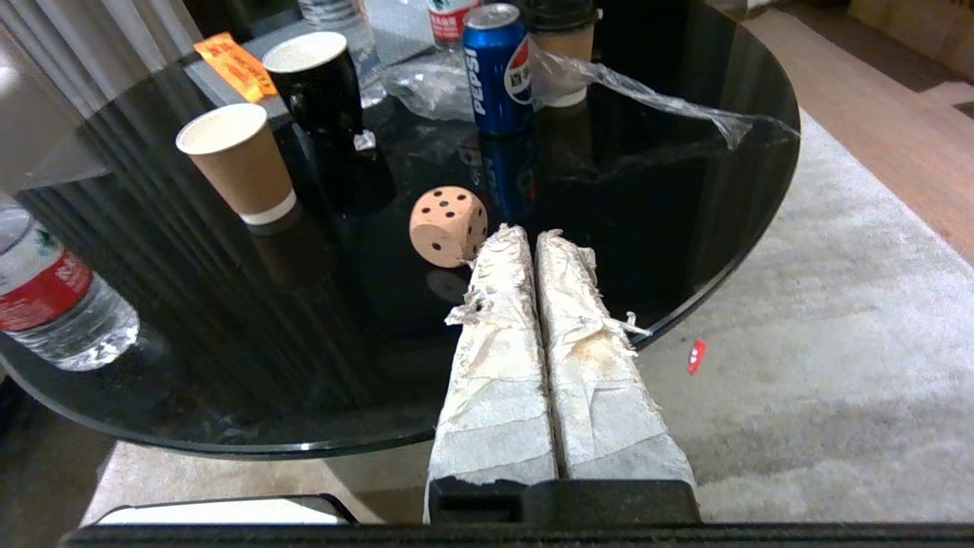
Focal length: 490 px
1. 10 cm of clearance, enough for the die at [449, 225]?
yep
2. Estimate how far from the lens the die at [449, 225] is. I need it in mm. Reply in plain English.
The distance between the lens and the die at [449, 225] is 387 mm.
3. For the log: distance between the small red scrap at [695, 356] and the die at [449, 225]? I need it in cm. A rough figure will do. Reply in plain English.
distance from the small red scrap at [695, 356] to the die at [449, 225] is roughly 60 cm
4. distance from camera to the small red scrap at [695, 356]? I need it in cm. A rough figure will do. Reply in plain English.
In this image, the depth of the small red scrap at [695, 356] is roughly 82 cm.
